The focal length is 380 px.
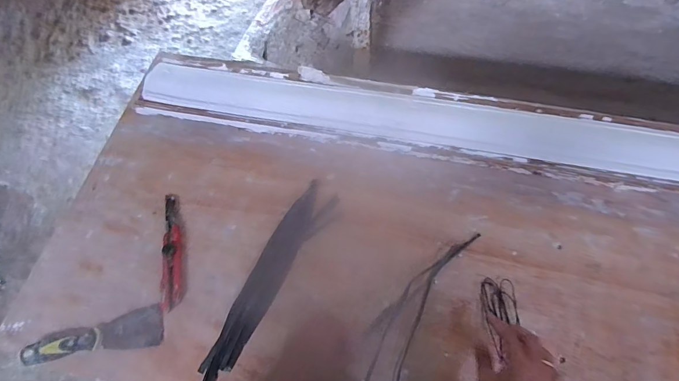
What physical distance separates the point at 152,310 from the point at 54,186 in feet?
4.727

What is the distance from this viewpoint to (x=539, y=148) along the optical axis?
0.623 m

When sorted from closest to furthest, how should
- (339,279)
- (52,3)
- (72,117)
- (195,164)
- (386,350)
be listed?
(386,350) → (339,279) → (195,164) → (72,117) → (52,3)

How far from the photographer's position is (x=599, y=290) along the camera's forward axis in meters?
0.564

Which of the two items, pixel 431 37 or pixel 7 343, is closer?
pixel 7 343

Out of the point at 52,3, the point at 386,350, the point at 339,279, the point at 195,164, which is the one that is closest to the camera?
the point at 386,350

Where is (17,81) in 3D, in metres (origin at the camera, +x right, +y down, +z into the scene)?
(-1.595, -0.538, 1.858)

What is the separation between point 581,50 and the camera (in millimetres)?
1890

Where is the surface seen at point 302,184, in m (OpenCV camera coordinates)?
(-0.064, -0.010, 0.651)

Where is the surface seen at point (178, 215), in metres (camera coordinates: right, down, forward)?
(-0.268, 0.043, 0.625)

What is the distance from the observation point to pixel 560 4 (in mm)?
1983

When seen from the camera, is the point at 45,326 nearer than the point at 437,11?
Yes

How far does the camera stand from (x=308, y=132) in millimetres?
641

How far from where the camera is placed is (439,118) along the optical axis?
625mm

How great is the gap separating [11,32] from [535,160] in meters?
2.631

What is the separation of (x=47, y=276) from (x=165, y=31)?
5.784 ft

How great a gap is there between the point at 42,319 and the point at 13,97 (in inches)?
72.33

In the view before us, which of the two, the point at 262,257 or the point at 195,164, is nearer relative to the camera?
the point at 262,257

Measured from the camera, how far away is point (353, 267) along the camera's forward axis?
0.586 metres

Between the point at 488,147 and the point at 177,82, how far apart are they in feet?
1.848

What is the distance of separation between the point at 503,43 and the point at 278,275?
1.964 meters

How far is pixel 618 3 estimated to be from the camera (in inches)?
80.10

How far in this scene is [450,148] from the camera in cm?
61.6
